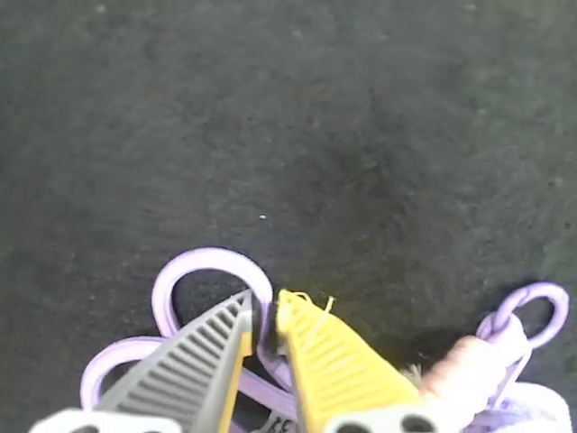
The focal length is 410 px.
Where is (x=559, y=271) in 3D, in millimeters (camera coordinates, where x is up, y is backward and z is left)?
(-18, -126, -86)

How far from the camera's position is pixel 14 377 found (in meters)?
0.15

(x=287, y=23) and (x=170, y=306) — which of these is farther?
(x=170, y=306)

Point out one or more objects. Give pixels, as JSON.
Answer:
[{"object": "zipper ring", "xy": [532, 311]}]

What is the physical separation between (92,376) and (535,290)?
0.489 ft

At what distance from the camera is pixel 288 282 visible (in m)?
0.13

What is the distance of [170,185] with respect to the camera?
0.386 feet

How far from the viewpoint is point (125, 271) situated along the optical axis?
0.13 meters

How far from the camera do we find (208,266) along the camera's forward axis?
127mm

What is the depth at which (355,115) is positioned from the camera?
0.10m

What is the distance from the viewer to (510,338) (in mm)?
130

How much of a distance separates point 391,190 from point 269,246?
0.130 ft

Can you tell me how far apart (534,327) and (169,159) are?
0.13 metres

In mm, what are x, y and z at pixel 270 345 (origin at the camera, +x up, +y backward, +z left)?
(-40, -124, 2)

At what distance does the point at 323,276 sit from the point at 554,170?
7.0 centimetres

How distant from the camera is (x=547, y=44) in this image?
96 millimetres
